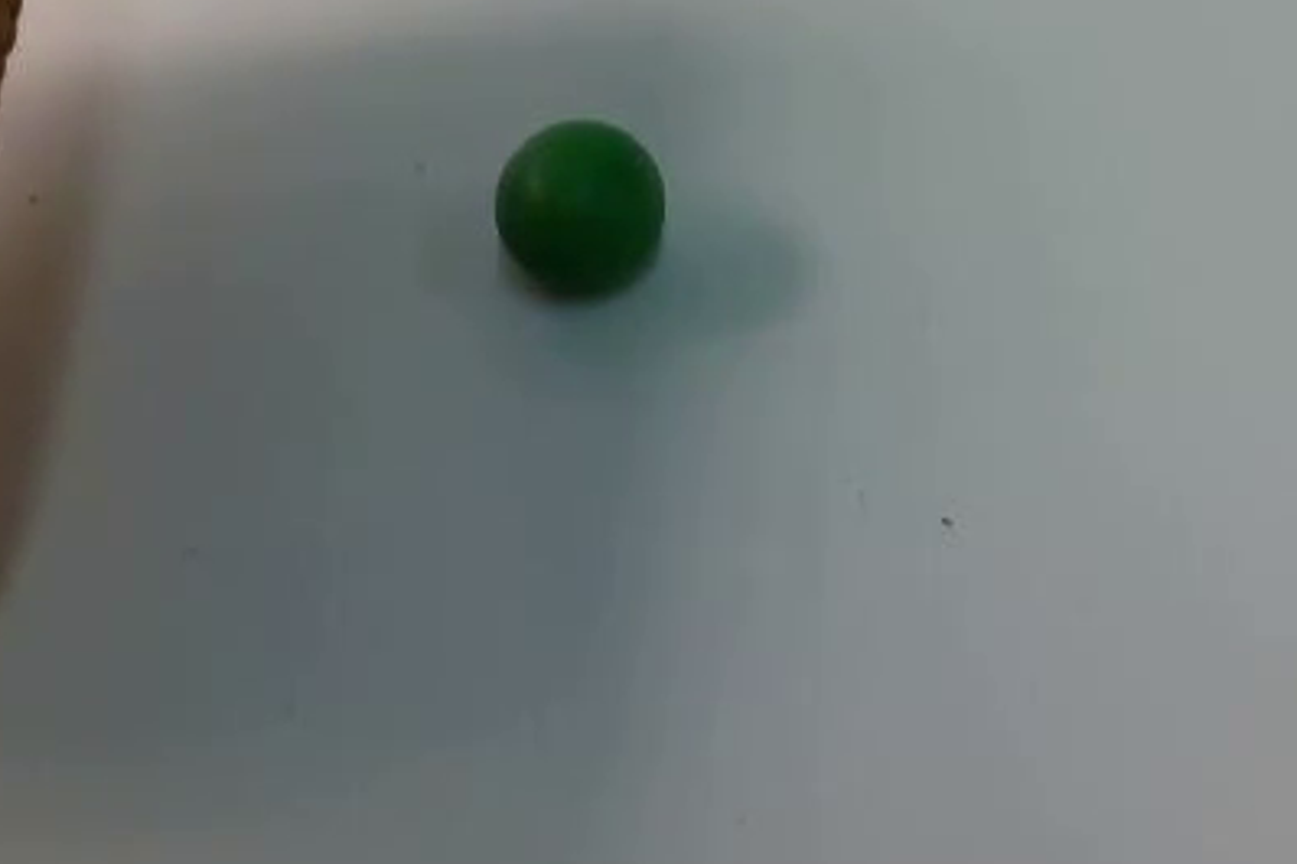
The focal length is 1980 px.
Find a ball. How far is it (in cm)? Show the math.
Pixel: (578, 207)
Endpoints: (581, 119), (581, 301)
Apparent size = 301 - 119 = 182 px
Actual size ≈ 4.8 cm
Distance = focal length · actual size / apparent size = 1980 · 4.8 / 182 = 52.2 cm
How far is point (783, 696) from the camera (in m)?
0.443
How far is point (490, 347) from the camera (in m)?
0.519
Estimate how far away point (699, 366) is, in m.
0.507
